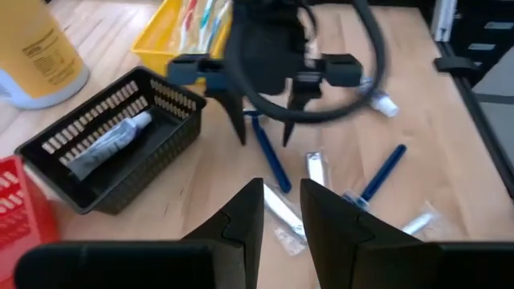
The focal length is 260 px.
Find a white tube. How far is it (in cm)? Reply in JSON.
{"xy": [116, 139], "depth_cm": 28.2}
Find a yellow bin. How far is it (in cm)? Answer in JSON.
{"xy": [150, 49], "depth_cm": 35.8}
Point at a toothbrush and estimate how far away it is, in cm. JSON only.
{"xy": [204, 22], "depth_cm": 38.0}
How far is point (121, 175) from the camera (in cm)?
28.7
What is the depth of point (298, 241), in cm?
24.4
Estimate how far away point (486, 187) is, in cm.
27.6
